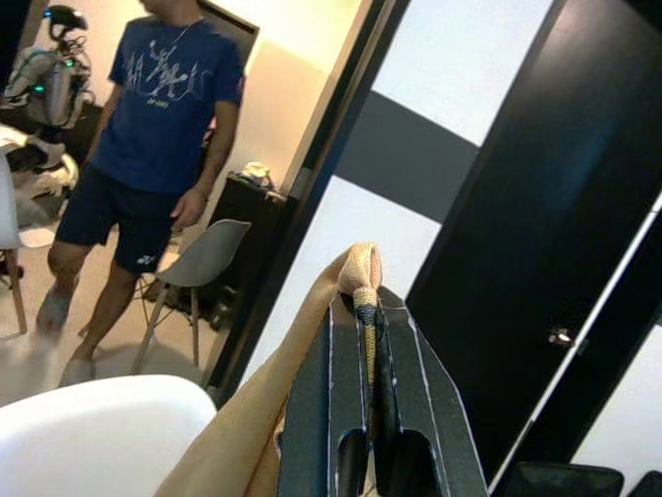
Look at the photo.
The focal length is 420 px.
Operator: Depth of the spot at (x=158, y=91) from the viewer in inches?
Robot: approx. 49.6 in
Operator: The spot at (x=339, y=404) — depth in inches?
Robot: approx. 2.7 in
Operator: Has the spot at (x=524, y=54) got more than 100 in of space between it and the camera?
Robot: no
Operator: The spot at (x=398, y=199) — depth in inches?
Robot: approx. 42.1 in
